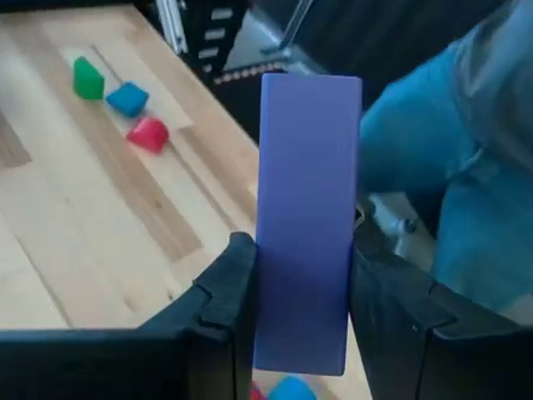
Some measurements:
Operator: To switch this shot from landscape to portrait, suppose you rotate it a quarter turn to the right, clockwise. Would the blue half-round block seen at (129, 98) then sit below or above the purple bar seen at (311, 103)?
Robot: above
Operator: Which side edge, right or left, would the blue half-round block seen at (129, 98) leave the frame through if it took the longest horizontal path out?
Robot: right
